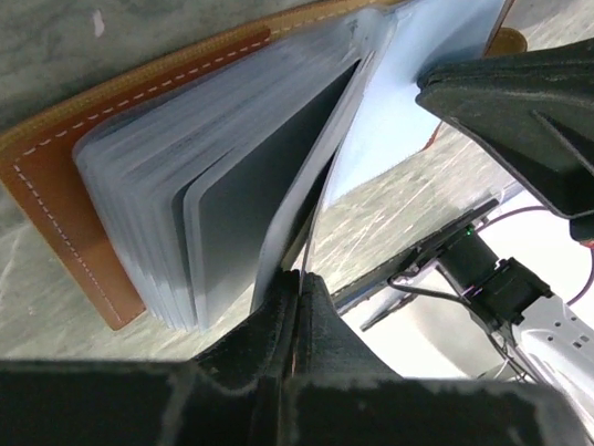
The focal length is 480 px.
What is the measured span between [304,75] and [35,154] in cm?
5.4

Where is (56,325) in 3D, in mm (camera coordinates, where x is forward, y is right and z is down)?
(153, -75, 32)

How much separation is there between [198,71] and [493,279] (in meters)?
0.548

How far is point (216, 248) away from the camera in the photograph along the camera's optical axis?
0.112m

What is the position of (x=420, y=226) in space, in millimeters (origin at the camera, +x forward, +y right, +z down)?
(444, 117, 3)

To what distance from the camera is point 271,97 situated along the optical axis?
0.099 m

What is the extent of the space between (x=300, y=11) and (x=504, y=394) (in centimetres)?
9.3

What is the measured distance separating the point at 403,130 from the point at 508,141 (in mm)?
40

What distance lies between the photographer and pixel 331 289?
414mm

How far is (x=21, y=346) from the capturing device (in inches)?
5.93

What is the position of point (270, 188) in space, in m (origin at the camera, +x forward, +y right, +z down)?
(0.115, -0.006, -0.008)

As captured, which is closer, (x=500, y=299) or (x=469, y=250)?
(x=500, y=299)

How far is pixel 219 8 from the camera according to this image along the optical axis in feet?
0.299

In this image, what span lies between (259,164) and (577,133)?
0.379ft

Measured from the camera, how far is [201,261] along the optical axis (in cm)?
11.1

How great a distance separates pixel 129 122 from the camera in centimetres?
9.1

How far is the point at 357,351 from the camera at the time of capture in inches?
3.35

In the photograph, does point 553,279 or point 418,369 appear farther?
point 418,369

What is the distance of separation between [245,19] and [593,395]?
1.688 ft

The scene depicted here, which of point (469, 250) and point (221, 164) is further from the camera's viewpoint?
point (469, 250)

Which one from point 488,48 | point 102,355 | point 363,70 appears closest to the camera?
point 363,70

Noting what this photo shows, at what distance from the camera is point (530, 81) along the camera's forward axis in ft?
0.468

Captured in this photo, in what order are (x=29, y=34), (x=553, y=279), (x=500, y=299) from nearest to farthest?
(x=29, y=34)
(x=500, y=299)
(x=553, y=279)
